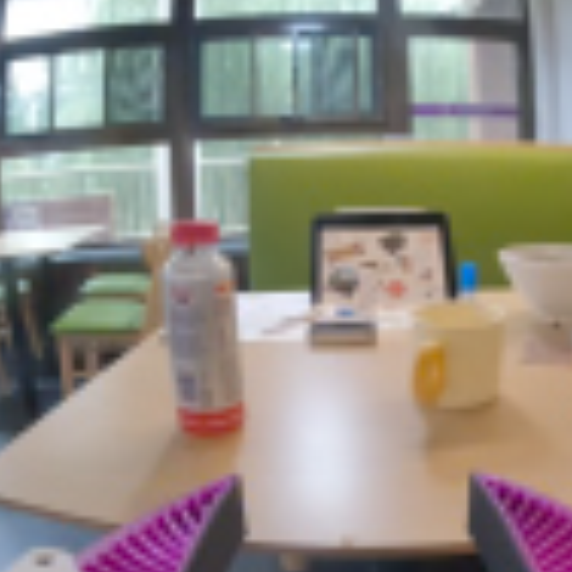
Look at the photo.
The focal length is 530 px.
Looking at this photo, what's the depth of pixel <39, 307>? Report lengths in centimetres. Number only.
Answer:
290.2
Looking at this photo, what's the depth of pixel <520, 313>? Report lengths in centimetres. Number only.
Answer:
78.4
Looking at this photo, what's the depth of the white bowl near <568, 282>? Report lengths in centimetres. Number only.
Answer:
66.4
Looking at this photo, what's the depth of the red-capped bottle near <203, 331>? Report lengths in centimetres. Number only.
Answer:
46.8
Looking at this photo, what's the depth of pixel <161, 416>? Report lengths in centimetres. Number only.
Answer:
52.4
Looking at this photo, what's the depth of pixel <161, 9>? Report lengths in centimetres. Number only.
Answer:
300.3
